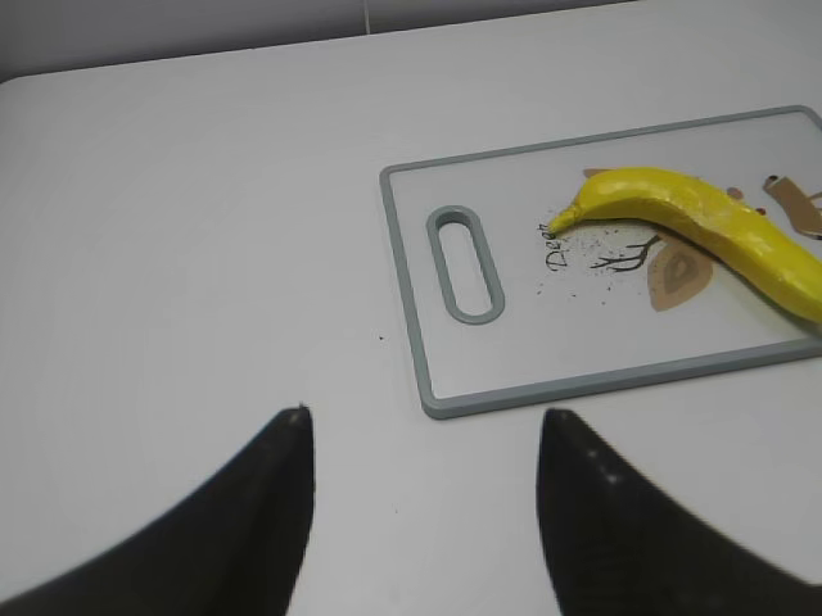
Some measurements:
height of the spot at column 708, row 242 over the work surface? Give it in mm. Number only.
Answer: 19
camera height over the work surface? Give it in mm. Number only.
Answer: 340
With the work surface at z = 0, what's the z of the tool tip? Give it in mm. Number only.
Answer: 226
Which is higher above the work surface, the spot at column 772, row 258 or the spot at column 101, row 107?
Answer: spot at column 772, row 258
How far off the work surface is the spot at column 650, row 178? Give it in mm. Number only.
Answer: 38
